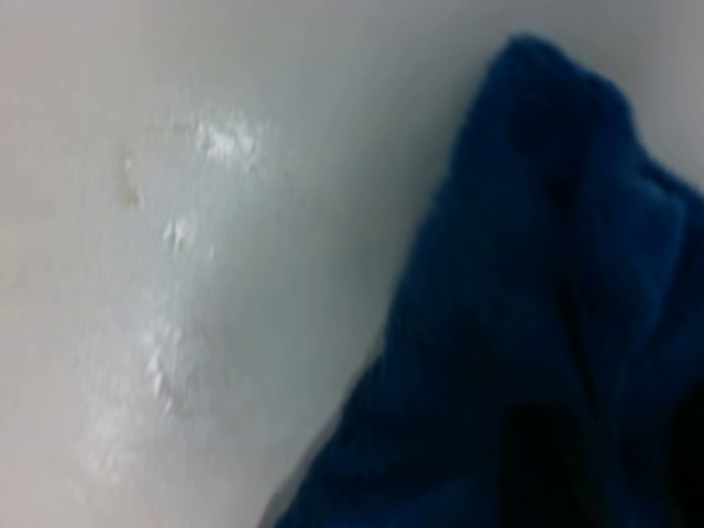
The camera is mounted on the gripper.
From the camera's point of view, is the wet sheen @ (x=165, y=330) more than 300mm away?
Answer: nope
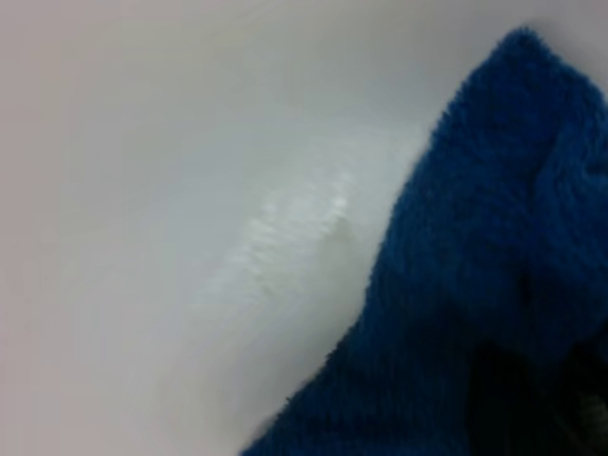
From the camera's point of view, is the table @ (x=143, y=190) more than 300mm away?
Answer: nope
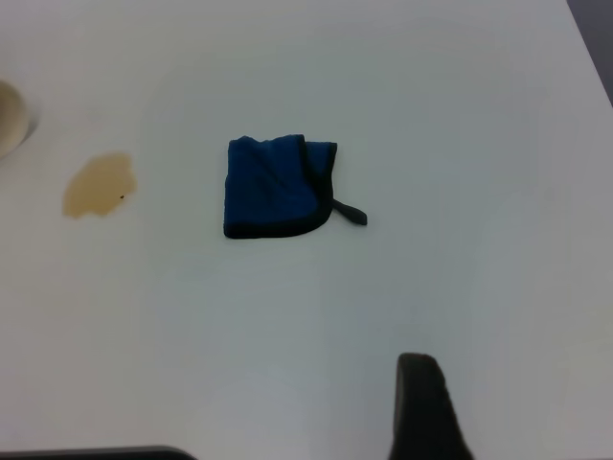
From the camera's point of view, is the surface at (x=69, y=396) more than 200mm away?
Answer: yep
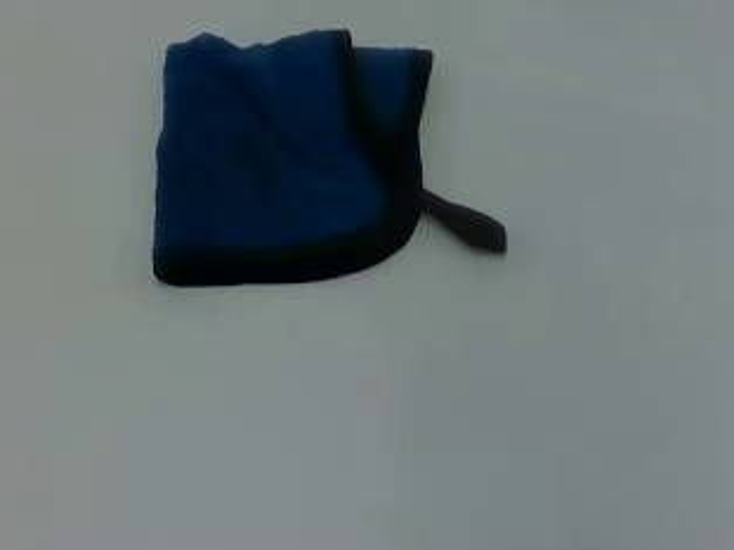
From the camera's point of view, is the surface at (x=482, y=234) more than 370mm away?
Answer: yep
